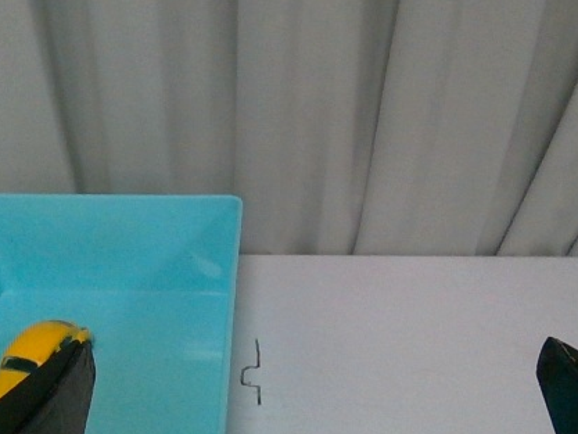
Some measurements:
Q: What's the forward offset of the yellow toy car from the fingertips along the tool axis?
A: 23.3 centimetres.
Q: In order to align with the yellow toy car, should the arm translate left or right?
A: Left.
